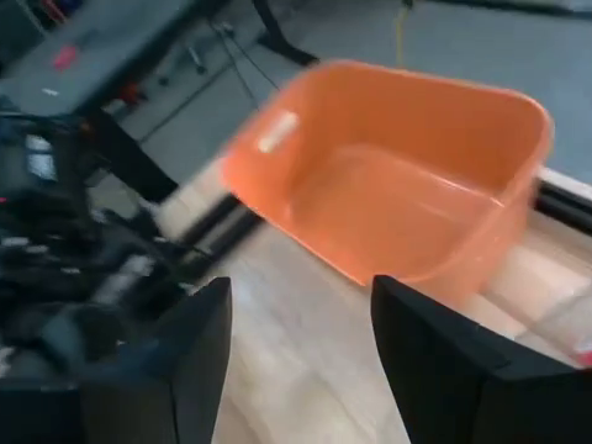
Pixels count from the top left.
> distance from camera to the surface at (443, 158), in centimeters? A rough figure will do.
43 cm
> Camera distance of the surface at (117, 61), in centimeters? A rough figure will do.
72 cm
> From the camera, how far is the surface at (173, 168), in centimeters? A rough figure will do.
216 cm
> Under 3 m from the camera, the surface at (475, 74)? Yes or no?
yes
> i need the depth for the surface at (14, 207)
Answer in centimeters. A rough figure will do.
33 cm
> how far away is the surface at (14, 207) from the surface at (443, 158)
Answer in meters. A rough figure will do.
0.41 m
